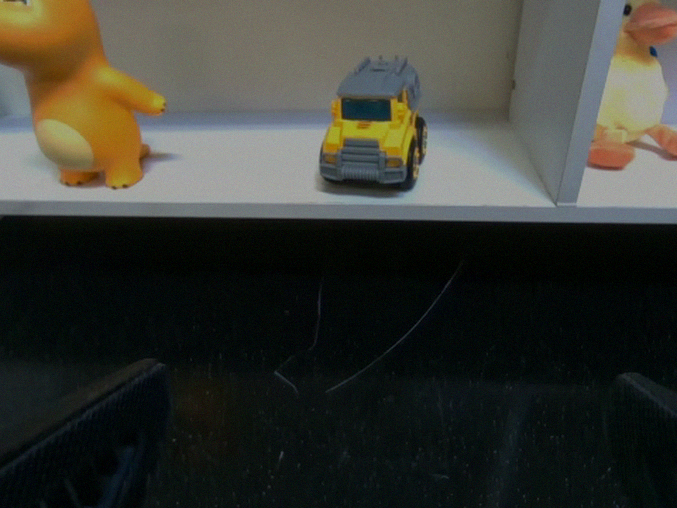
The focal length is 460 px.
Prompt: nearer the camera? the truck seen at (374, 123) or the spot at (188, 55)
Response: the truck seen at (374, 123)

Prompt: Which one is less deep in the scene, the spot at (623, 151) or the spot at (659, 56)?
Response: the spot at (623, 151)

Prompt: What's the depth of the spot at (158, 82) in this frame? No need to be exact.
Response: 19 inches

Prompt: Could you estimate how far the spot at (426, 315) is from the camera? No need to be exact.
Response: 13 inches

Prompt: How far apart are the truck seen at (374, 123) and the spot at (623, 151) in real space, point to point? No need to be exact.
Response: 7 inches

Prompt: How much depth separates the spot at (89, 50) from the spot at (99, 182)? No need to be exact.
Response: 2 inches

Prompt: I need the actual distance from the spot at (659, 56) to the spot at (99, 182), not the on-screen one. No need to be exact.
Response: 19 inches

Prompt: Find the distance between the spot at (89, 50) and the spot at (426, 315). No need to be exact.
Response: 11 inches

